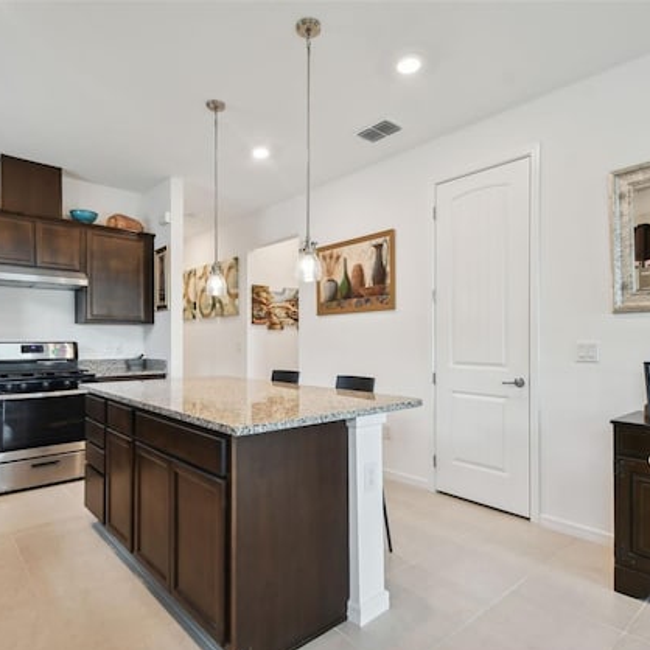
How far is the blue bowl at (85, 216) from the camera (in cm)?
428.9
